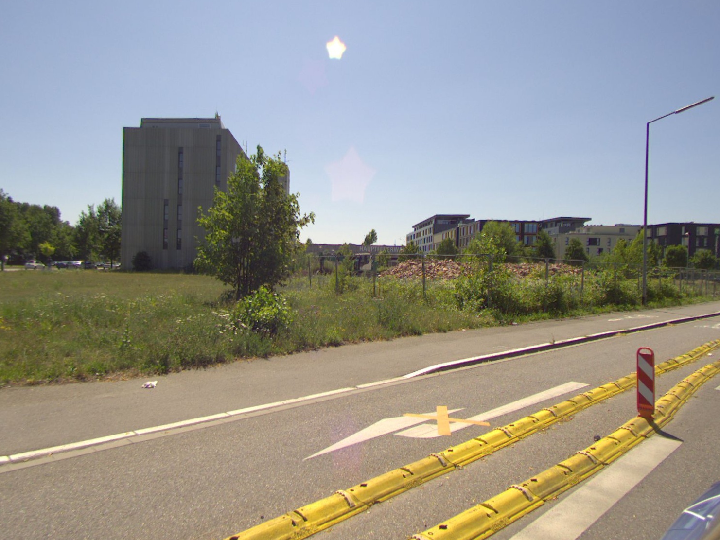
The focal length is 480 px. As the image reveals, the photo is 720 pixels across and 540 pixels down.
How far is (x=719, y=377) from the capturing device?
775cm

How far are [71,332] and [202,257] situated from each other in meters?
7.25

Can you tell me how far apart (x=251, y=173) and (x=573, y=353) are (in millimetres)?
11103

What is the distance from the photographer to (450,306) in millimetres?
16287

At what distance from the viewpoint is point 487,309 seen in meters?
14.2

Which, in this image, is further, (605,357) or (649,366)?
(605,357)

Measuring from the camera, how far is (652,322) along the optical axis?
53.0 ft

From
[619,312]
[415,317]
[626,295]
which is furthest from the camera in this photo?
[626,295]

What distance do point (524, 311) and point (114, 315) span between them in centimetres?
1204

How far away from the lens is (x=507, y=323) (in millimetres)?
13984

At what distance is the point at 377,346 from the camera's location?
926cm

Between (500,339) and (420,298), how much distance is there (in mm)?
7434

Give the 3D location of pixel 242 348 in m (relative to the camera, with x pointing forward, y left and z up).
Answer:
(7.87, 1.96, -1.26)

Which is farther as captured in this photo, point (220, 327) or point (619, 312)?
point (619, 312)

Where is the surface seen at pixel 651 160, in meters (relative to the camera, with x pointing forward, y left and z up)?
(23.55, -13.21, 4.84)

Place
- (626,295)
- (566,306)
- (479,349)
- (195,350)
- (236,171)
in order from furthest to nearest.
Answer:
(626,295), (566,306), (236,171), (479,349), (195,350)

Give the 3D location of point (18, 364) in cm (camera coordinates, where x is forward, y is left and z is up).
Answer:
(593, 450, -120)

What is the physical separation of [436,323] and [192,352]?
6.53m

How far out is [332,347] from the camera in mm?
8946

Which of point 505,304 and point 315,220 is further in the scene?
point 315,220

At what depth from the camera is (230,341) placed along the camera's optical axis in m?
7.94

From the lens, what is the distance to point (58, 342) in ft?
22.7

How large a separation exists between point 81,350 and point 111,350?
2.73ft
